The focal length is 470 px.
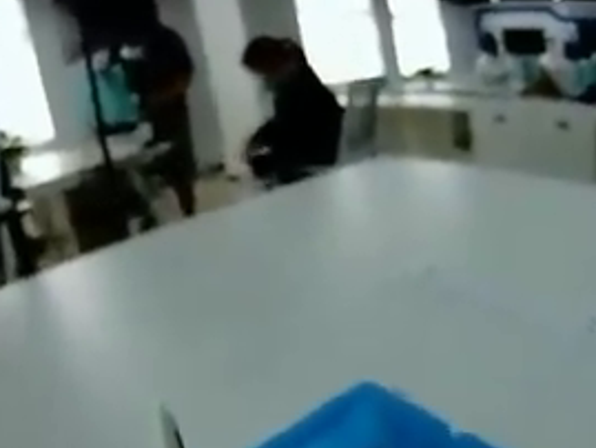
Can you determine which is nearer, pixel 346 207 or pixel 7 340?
pixel 7 340

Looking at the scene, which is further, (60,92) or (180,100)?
(60,92)

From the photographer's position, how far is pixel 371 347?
40.0 cm

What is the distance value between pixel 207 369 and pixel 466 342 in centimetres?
23.2

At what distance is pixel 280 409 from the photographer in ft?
1.076

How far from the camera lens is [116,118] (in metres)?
1.690

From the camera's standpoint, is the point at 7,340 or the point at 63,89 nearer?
the point at 7,340

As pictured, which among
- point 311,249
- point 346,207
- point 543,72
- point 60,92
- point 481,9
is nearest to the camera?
point 311,249

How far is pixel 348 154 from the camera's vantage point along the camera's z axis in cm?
186.5

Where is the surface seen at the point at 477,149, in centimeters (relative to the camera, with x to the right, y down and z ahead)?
(108.2, -45.8, 264.0)

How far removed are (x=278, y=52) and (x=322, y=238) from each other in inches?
51.48

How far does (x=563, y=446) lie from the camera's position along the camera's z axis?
25.5cm

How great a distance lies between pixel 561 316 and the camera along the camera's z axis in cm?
41.0

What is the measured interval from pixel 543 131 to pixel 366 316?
2330 mm

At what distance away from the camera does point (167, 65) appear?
2.433m

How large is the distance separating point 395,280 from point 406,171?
56.5 cm

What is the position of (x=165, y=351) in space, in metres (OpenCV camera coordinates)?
(-0.124, 0.121, 0.418)

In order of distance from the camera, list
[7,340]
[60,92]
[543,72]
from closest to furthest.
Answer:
1. [7,340]
2. [60,92]
3. [543,72]

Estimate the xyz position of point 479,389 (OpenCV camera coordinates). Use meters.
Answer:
(0.146, 0.119, 0.327)

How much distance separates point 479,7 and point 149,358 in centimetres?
644.7

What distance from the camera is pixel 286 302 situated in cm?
49.3

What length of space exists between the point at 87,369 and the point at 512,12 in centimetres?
634.5

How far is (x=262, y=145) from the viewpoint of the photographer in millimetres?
1899
